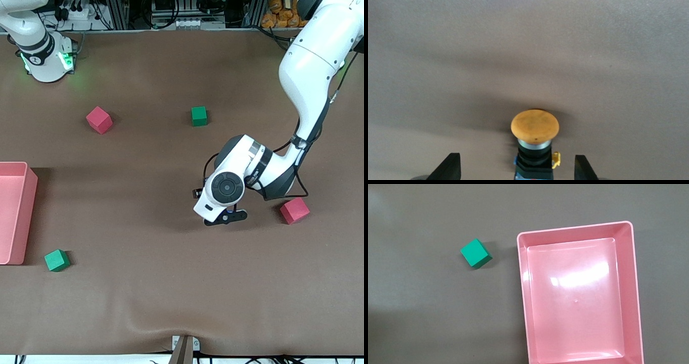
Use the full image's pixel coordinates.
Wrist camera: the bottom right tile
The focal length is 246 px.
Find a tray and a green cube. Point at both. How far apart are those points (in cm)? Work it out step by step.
Tray: pixel (635, 299), depth ~ 51.9 cm
Green cube: pixel (475, 254), depth ~ 56.9 cm
Difference in the image plane ~ 36.6 cm
Depth difference = 56.9 - 51.9 = 5.0 cm
Distance = sqrt(difference in the image plane**2 + depth difference**2) = sqrt(36.6**2 + 5.0**2) = 36.9 cm
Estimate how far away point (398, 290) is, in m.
0.639
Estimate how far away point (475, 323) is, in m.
0.630
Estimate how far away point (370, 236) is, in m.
0.636
